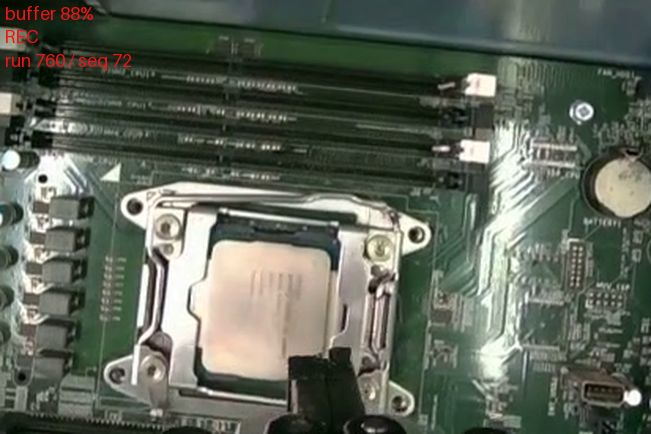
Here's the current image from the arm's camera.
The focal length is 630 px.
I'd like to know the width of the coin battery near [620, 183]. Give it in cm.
2.4 centimeters.
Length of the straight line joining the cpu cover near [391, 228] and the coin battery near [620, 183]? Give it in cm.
7.7 centimeters.
